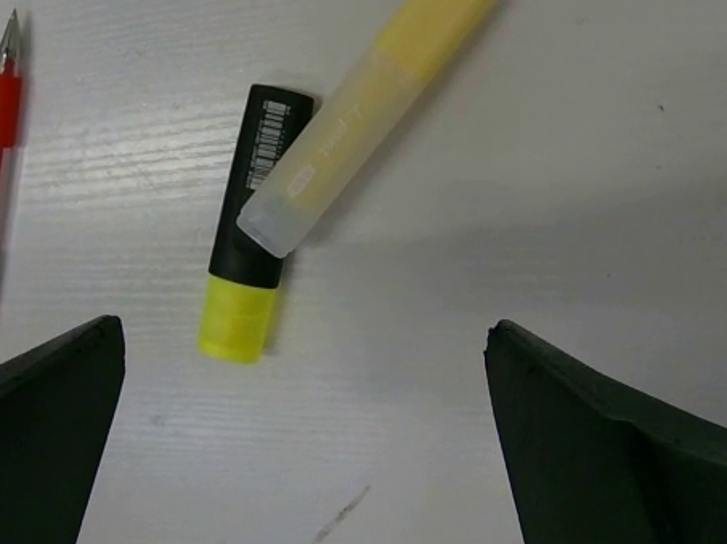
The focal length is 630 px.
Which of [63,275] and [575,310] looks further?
[63,275]

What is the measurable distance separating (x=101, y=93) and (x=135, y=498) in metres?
0.176

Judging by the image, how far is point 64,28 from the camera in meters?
0.238

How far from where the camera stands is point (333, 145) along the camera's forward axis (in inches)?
8.20

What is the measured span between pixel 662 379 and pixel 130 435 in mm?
217

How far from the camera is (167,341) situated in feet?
0.855

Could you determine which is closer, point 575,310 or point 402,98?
point 402,98

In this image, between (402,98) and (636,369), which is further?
(636,369)

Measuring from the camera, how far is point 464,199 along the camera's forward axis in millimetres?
233

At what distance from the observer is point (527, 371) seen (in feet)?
0.398

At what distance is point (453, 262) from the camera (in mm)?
238

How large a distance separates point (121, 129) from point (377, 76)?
0.356 feet

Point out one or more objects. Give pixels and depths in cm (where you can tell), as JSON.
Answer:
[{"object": "yellow-black highlighter", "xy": [251, 281], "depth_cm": 23.4}, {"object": "pale yellow clear-capped marker", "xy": [393, 71]}]

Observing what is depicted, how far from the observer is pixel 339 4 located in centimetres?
22.4

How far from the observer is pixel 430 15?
0.204 metres

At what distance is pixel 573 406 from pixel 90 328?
0.318 ft

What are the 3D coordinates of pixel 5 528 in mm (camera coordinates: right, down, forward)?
(-55, 40, 94)

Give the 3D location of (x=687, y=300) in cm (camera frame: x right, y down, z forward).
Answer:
(11.5, 1.0, 23.0)
